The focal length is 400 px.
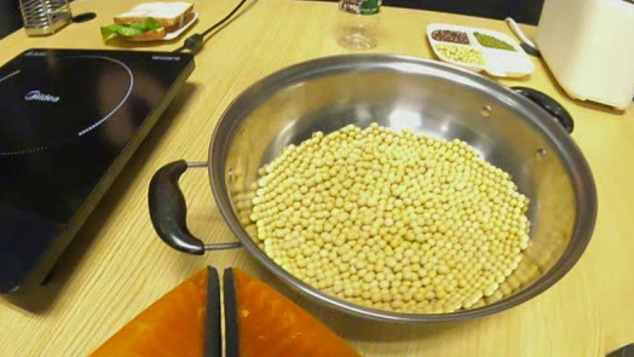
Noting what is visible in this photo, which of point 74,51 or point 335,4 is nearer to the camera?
point 74,51

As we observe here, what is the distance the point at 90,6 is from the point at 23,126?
0.571 metres

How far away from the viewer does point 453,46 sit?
502mm

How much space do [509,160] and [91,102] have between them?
388 millimetres

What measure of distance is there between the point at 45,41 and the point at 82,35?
0.075 meters

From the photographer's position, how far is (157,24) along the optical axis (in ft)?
1.607

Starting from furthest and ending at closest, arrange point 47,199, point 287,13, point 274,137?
point 287,13 → point 274,137 → point 47,199

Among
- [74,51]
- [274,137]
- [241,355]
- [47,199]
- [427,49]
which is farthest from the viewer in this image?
[427,49]

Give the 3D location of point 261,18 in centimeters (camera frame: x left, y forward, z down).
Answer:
(8.7, 61.7, -31.4)

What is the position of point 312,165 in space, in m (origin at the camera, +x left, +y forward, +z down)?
(0.003, 0.317, -0.012)

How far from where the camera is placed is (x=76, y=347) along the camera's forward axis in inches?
7.67

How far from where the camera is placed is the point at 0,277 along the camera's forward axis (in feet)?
0.549

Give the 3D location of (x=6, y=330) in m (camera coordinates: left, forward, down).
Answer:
(0.197, 0.186, 0.138)

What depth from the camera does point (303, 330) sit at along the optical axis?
11.3cm

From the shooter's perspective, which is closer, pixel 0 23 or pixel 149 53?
pixel 149 53

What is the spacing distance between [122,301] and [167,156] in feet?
0.545

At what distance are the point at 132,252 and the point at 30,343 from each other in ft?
0.368

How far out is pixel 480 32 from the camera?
55.3 cm

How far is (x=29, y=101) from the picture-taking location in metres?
0.298

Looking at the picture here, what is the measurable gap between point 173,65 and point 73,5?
56.9 cm

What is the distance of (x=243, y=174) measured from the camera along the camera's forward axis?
280 millimetres

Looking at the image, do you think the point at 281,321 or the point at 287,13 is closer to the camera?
the point at 281,321

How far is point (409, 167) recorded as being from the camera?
1.065 feet
